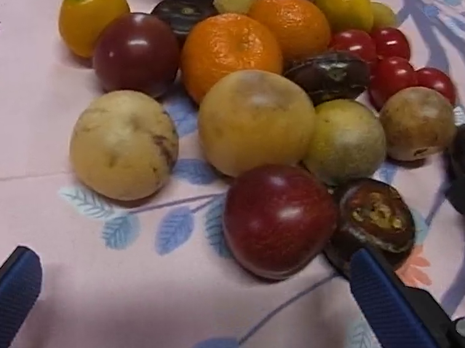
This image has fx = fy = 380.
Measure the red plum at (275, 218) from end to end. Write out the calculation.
Actual size ≈ 3.8 cm
Edges: (237, 262), (314, 176)
Apparent size = √((314 − 237)² + (262 − 176)²) = 115 px
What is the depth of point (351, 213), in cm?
13.0
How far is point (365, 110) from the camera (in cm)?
15.2
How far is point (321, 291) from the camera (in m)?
0.130
